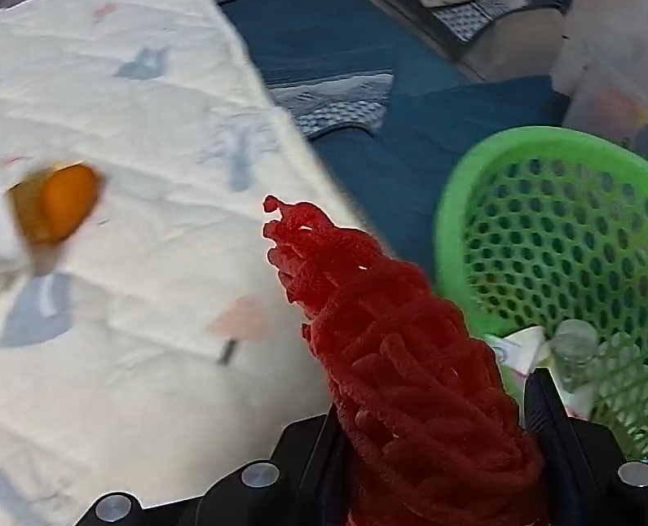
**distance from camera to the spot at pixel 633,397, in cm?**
36.7 cm

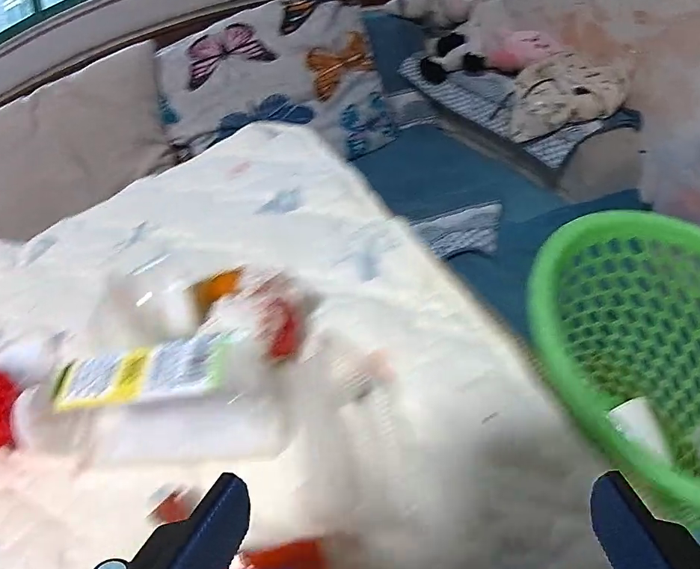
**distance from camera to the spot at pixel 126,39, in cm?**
146.0 cm

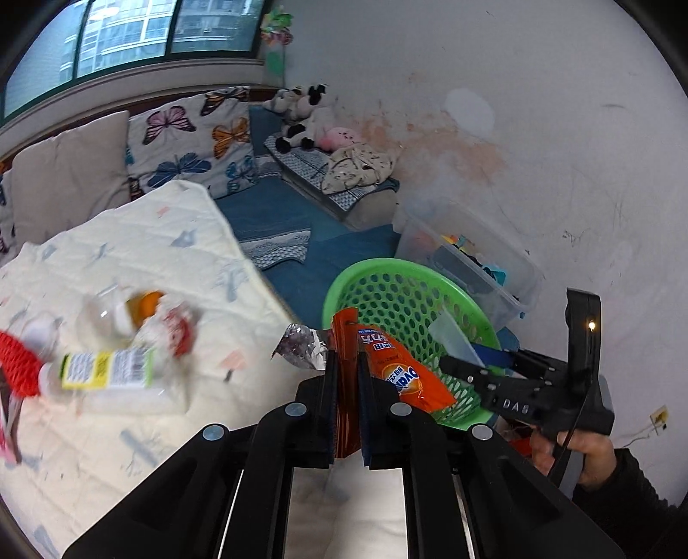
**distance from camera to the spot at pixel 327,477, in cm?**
18.2 cm

